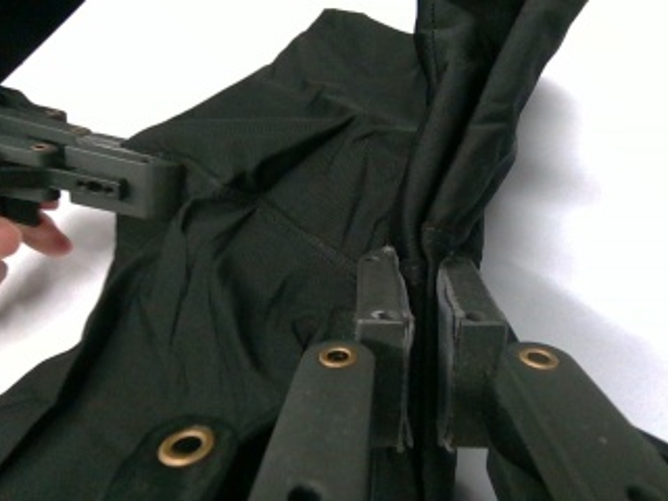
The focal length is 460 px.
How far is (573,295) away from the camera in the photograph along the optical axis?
0.418 ft

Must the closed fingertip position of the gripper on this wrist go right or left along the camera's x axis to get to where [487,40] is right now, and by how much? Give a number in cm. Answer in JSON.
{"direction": "right", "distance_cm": 2.6}

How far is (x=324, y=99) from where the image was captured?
0.671ft

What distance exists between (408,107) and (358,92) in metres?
0.030

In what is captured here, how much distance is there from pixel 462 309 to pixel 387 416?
0.076ft

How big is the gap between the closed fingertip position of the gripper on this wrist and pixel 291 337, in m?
0.064

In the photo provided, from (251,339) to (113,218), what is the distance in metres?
0.137

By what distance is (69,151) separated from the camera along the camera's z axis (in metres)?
0.177

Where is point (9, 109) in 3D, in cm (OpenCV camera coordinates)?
(-13.8, -6.0, 20.2)

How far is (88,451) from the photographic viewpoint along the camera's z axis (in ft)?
0.559

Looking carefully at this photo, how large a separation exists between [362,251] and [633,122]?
4.07 inches

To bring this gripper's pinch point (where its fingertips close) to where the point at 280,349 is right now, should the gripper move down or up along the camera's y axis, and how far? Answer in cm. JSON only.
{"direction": "down", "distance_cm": 2.8}

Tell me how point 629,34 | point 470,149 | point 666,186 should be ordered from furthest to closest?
point 629,34 > point 666,186 > point 470,149

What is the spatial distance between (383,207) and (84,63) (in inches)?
14.73

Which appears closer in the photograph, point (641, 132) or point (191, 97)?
point (641, 132)

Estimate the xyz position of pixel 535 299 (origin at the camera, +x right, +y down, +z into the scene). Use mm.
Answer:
(60, 15, 132)

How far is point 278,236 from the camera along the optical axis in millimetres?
177

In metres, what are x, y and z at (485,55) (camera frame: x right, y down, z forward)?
(0.041, -0.053, 0.120)

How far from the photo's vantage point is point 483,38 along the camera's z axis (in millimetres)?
123

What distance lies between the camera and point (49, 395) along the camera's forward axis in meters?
0.187

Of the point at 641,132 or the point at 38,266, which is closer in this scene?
the point at 641,132

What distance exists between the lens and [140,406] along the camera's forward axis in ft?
0.566

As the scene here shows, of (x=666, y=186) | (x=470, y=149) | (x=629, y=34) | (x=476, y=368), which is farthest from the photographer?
(x=629, y=34)

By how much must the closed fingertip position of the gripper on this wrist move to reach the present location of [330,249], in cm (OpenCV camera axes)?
(-1.7, -0.7, 5.3)

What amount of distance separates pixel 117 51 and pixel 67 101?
59 millimetres

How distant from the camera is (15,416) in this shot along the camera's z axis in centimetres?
18.8

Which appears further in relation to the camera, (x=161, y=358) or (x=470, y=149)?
(x=161, y=358)
